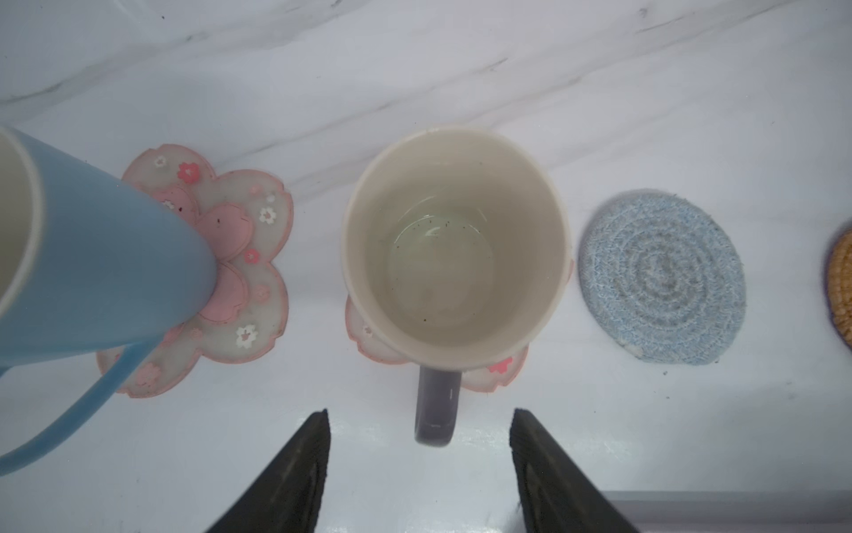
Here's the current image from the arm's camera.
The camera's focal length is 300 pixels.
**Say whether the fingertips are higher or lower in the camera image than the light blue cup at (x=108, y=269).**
lower

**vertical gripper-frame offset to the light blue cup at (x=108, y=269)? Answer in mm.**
32 up

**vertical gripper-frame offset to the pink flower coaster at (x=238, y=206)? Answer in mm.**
26 up

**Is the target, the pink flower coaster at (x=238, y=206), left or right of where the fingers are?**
left

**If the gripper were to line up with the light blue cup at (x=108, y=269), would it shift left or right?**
left

